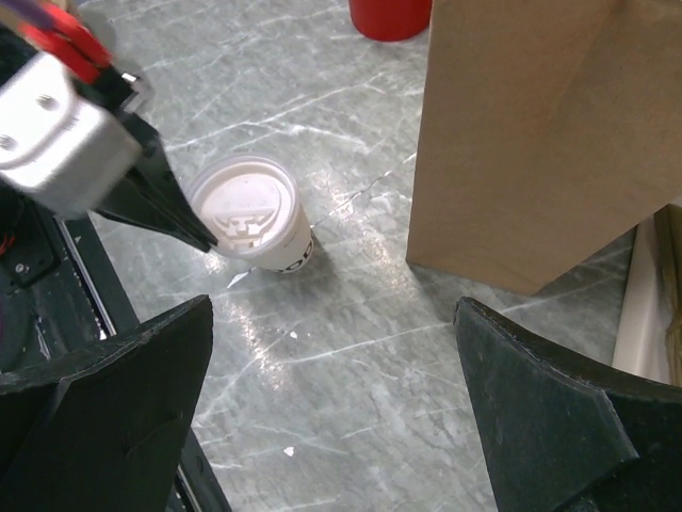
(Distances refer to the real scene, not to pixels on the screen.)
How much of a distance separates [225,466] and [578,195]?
0.38 meters

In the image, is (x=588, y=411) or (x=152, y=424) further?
(x=152, y=424)

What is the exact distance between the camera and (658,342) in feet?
1.09

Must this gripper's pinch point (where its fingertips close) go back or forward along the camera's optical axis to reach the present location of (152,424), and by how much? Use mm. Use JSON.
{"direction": "back", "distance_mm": 46}

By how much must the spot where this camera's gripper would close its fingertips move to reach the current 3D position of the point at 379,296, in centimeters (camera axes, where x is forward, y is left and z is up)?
(26.6, -3.6, -2.3)

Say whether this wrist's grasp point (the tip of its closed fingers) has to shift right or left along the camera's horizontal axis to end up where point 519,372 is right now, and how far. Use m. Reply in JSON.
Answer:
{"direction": "right", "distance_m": 0.044}

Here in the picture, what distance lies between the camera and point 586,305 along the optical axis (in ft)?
1.25

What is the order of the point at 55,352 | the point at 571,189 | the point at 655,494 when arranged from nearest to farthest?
the point at 655,494
the point at 571,189
the point at 55,352

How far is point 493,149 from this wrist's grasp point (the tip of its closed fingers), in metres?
0.10

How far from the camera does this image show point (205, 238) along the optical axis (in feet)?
1.00

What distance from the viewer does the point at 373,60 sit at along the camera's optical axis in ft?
1.62

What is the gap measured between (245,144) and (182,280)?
0.561 ft

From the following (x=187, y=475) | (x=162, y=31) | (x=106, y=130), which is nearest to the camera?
(x=106, y=130)

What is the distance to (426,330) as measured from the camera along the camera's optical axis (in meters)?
0.40

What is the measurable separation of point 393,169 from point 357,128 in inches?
2.63

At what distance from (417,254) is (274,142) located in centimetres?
22.2

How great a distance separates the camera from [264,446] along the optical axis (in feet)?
1.29

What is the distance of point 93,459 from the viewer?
0.08 m

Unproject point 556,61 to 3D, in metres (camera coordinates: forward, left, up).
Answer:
(0.133, -0.066, 0.061)

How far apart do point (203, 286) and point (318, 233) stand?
5.37 inches

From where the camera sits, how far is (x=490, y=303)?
0.40m

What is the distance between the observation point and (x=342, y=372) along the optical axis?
1.311 ft

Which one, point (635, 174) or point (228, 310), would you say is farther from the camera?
point (228, 310)

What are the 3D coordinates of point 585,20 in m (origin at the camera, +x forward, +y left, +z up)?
(0.117, -0.067, 0.066)

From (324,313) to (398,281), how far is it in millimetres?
80

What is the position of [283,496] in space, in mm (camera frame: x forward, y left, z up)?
(378, 59, -220)

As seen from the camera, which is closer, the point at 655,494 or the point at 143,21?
the point at 655,494
